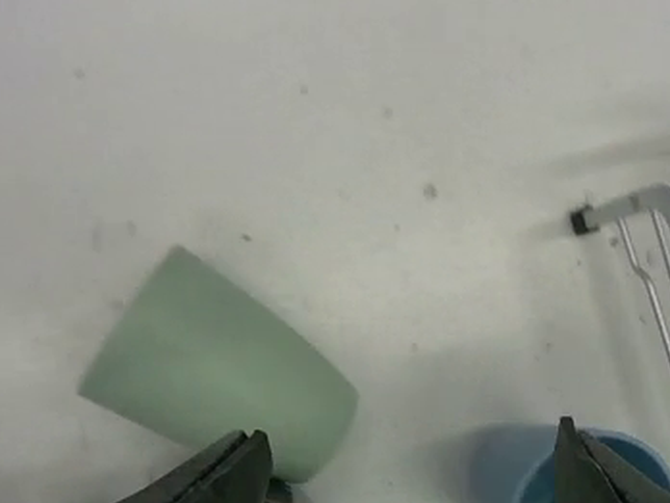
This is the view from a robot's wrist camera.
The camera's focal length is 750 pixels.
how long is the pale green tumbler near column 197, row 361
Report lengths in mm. That's around 105 mm.
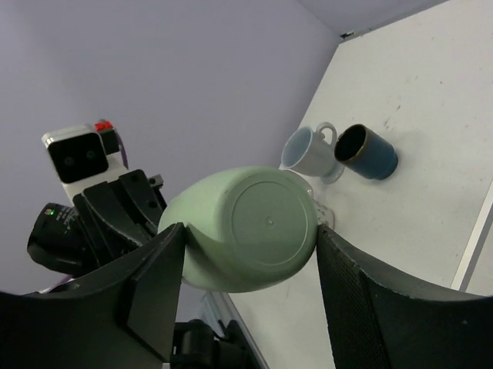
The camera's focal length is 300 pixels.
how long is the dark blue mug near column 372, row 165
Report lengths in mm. That's around 95 mm.
